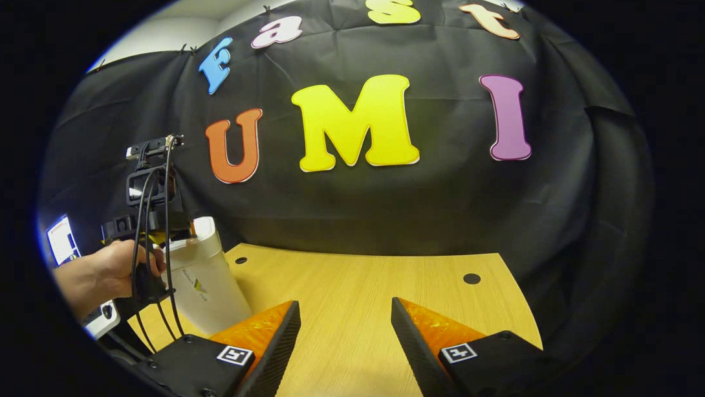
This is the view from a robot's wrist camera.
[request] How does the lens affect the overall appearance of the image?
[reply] The image has a wide, fisheye appearance, with dark, rounded borders around the view.
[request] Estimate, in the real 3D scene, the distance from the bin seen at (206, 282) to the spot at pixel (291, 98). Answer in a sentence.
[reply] The distance of the bin seen at (206, 282) from the spot at pixel (291, 98) is about 621 mm.
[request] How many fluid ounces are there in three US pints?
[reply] There are 48 US fluid ounces in three US pints.
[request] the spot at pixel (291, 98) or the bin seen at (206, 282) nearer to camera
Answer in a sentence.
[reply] When the spot at pixel (291, 98) and the bin seen at (206, 282) are compared by distance to the camera, the closer is the bin seen at (206, 282).
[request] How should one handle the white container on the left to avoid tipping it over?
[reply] It should be held steadily by its sides and kept upright while being moved.
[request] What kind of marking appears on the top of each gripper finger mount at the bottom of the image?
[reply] A square black-and-white fiducial-style marker.
